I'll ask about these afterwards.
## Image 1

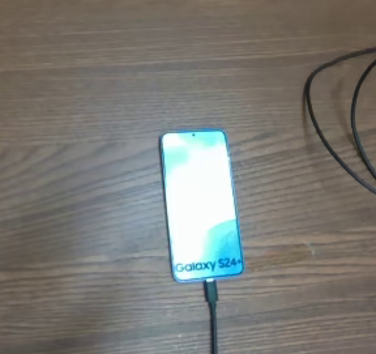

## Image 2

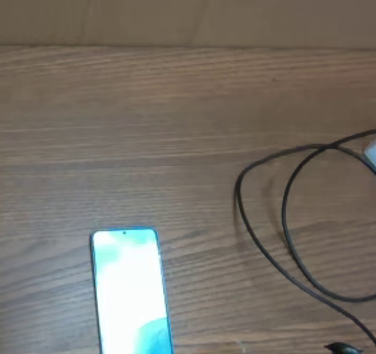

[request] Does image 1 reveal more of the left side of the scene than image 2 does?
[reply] yes
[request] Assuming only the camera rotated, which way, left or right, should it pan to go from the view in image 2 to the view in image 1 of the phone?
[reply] left
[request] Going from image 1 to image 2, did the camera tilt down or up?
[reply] up
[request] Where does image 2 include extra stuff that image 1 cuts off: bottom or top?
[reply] top
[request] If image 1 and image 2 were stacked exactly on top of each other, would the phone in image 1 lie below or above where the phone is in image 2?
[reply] above
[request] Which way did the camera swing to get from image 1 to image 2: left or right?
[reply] right
